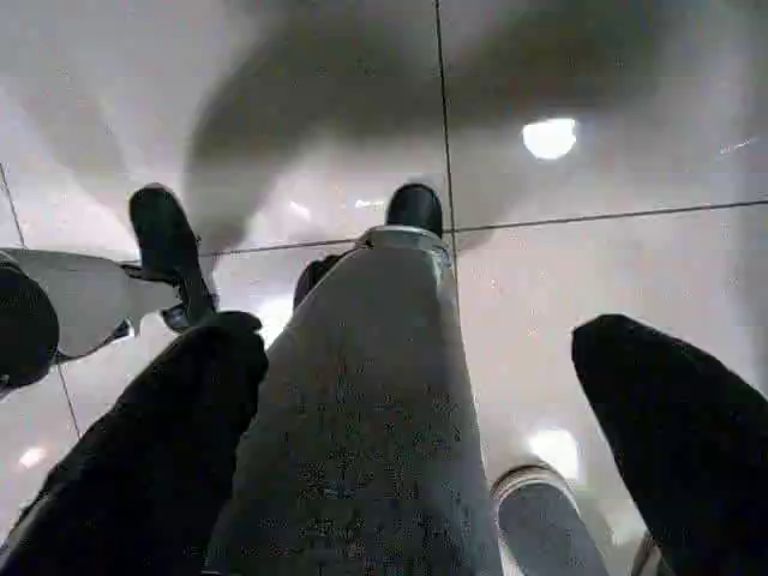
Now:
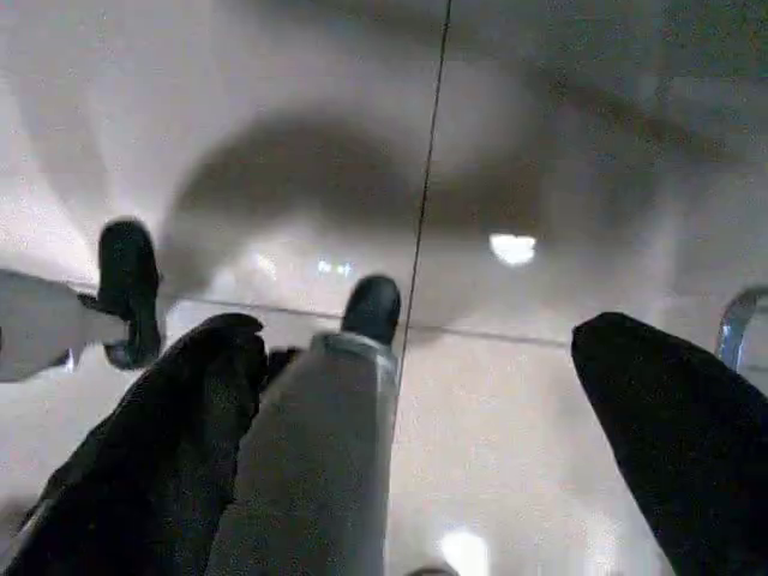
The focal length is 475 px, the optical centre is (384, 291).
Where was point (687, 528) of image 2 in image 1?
on the gripper
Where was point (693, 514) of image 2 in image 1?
on the gripper
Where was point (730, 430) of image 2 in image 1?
on the gripper
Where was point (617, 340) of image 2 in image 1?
on the gripper
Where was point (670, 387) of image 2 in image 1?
on the gripper
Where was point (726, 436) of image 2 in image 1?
on the gripper
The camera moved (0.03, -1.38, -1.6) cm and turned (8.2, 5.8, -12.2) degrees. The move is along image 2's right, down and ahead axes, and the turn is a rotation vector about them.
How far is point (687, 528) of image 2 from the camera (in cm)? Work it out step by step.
Same point in image 1: it moves with the camera, so can't triangulate
Depth by eye ≈ 6.4 cm
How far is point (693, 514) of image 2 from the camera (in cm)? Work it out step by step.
Same point in image 1: it moves with the camera, so can't triangulate
Depth by eye ≈ 6.3 cm
